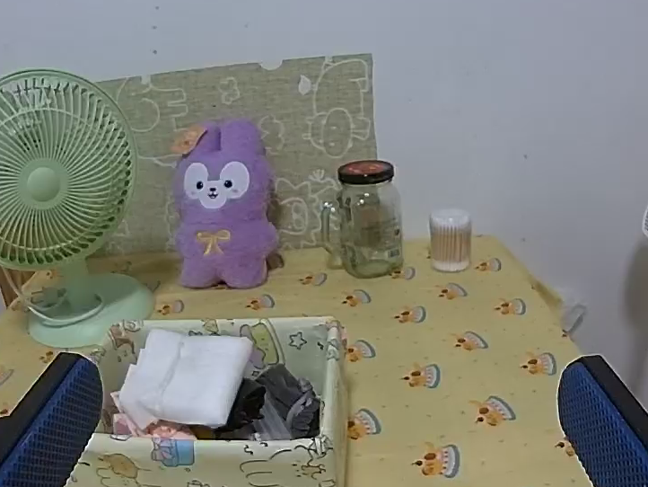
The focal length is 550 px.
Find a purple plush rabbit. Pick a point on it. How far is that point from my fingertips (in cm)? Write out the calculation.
Where the fingertips would meet: at (333, 354), depth ≈ 12.9 cm
Purple plush rabbit: at (225, 240), depth ≈ 69.8 cm
Forward = object depth - fingertip depth = 69.8 - 12.9 = 56.9 cm
Right of the fingertips ≈ -13.2 cm
Down from the fingertips ≈ 1.3 cm
Straight-line distance = √(forward² + right² + down²) = √(56.9² + (-13.2)² + 1.3²) = 58.4 cm
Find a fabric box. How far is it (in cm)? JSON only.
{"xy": [155, 483], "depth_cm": 31.2}
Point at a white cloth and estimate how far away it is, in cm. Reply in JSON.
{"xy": [180, 378], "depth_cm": 36.4}
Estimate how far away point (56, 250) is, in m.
0.537
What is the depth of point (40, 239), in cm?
51.5
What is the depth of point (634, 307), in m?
0.887
